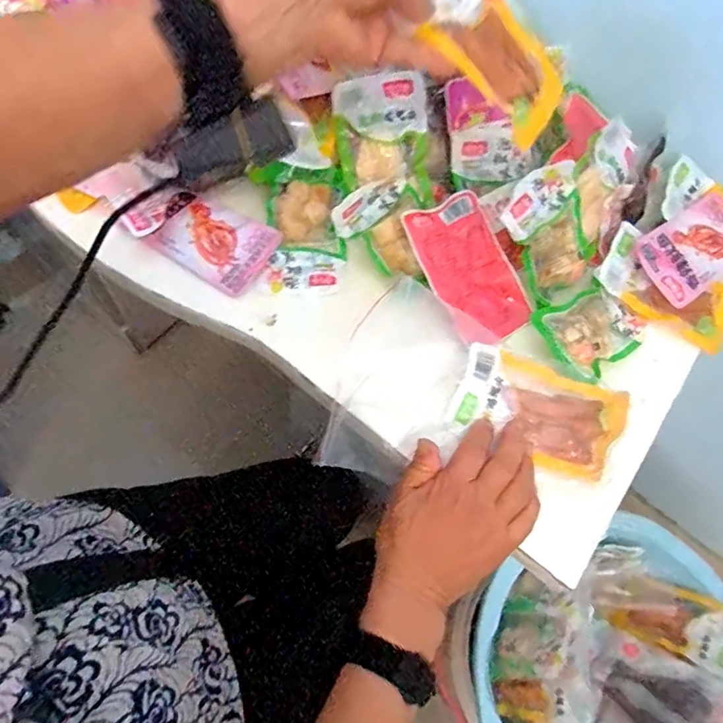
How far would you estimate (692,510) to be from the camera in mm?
1136

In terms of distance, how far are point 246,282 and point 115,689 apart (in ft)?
1.013

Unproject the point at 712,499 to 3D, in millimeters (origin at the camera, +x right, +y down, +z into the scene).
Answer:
(760, 298, 1105)

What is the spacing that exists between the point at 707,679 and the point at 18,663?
66.7 centimetres

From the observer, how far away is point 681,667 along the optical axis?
58.7cm

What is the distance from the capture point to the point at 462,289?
0.453 m

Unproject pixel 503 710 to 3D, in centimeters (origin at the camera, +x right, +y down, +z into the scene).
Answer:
(17.2, 42.3, 61.8)

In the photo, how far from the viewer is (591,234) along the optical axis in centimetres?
47.4

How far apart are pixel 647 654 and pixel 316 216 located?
2.091 ft

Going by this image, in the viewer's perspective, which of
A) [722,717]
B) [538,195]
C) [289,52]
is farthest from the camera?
[722,717]

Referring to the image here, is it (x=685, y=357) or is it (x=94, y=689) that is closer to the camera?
(x=94, y=689)

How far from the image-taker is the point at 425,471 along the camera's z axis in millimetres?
378

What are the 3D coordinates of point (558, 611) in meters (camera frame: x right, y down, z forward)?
(0.226, 0.286, 0.584)

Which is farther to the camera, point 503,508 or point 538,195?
point 538,195

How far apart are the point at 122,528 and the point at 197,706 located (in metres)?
0.168

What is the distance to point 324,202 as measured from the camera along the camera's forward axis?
477mm

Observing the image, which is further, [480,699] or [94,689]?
[480,699]

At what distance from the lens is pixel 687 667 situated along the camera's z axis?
585mm

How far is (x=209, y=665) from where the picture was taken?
40.6 cm

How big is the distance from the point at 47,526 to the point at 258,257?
28.0 cm

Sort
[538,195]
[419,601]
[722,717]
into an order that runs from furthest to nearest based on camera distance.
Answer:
[722,717] → [538,195] → [419,601]

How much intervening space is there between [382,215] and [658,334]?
278 millimetres

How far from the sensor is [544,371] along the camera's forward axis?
42.9 cm
